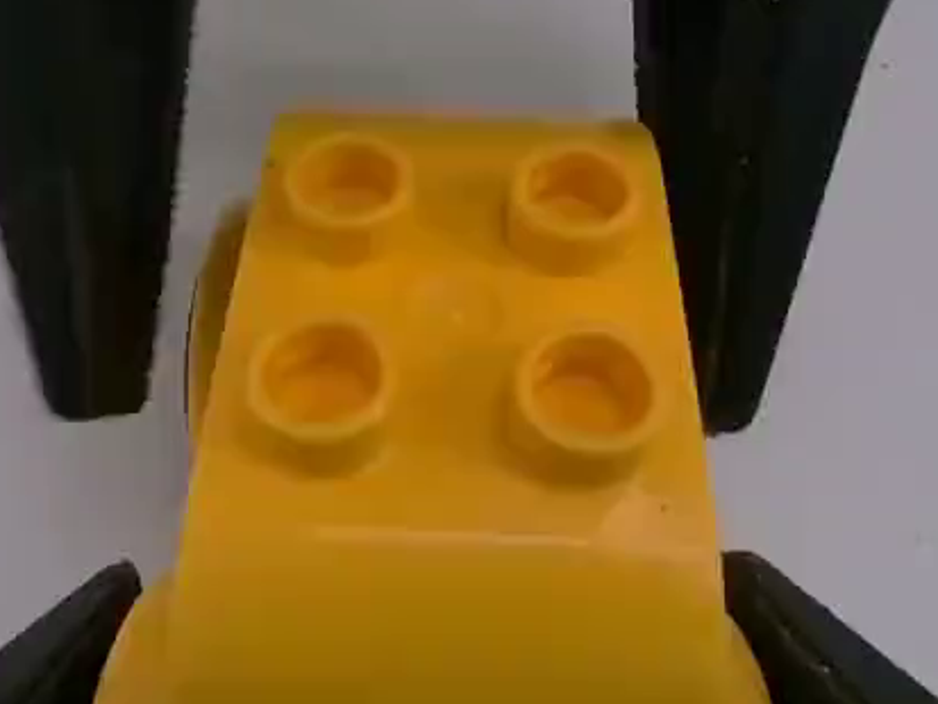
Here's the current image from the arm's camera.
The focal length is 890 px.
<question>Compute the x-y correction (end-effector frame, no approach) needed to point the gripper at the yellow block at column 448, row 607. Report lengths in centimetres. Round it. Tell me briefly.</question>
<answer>You'd go 0 centimetres to the right and 3 centimetres up.</answer>
